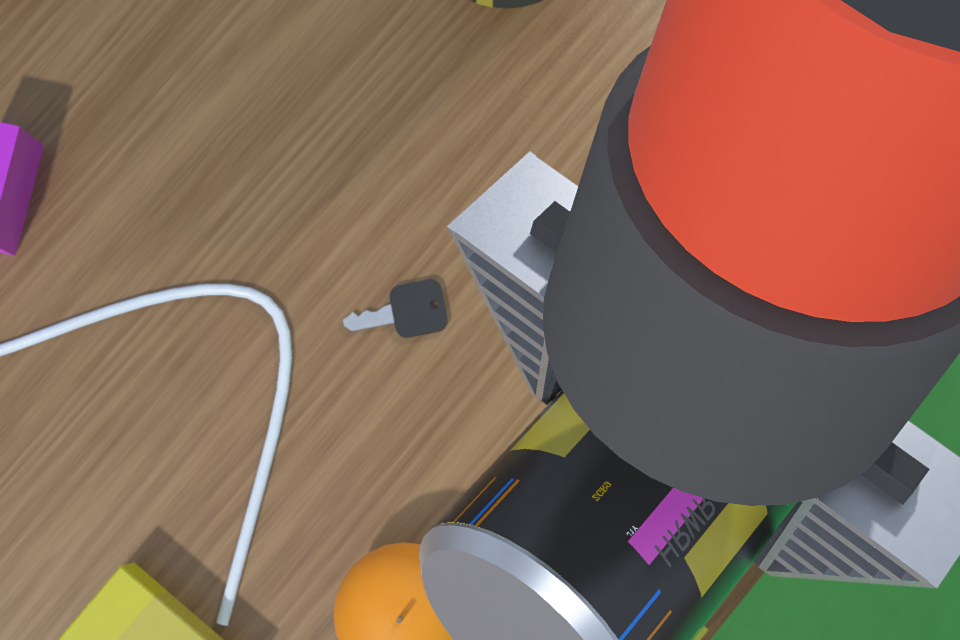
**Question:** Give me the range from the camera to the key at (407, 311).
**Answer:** Roughly 0.705 m from the viewpoint.

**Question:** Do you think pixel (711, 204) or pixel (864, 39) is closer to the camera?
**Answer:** Looks like pixel (864, 39).

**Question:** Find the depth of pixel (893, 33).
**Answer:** 0.217 m.

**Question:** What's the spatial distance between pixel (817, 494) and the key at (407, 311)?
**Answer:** I'd say 0.399 m.

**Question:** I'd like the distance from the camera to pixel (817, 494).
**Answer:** 0.322 m, roughly.

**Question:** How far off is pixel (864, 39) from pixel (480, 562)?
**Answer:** About 0.173 m apart.

